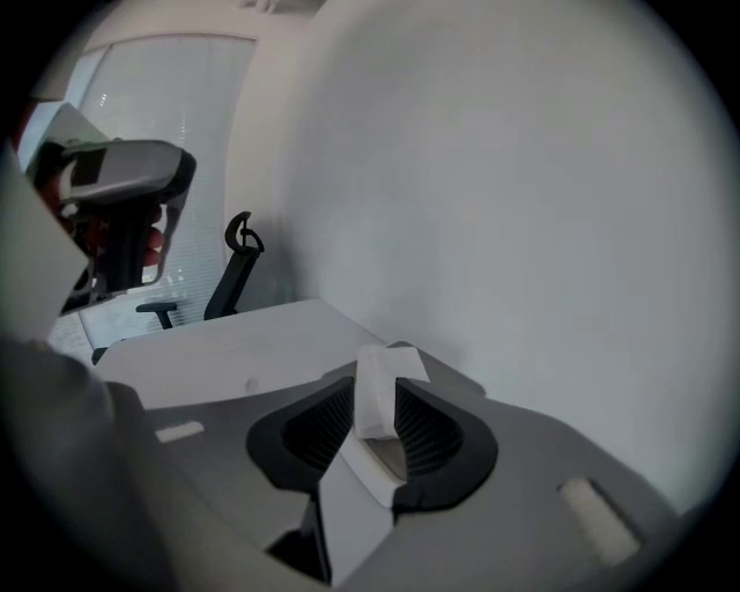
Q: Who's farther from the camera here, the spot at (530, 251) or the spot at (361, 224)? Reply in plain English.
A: The spot at (361, 224) is the more distant one.
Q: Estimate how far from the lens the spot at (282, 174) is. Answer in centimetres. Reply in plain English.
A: It's roughly 74.4cm from the lens.
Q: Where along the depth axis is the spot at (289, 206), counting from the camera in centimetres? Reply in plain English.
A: Approximately 70.8cm.
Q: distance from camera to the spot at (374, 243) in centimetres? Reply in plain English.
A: That's 34.9cm.
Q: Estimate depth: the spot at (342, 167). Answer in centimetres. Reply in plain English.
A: Approximately 38.3cm.
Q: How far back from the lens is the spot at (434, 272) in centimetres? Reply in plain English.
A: Roughly 26.2cm.
